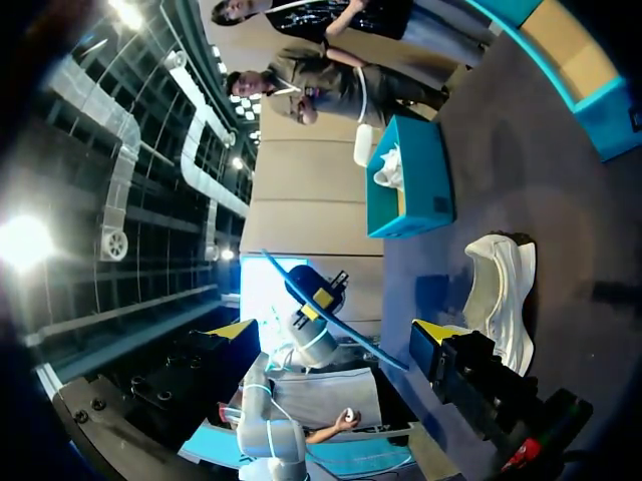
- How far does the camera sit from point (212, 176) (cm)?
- Around 506.1 cm.
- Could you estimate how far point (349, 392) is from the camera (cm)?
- Around 85.7 cm.
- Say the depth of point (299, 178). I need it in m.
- Around 2.332 m.
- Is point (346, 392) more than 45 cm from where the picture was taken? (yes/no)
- Yes.
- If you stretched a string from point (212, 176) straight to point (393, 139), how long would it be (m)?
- Around 6.038 m.
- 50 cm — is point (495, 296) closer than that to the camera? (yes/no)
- Yes.
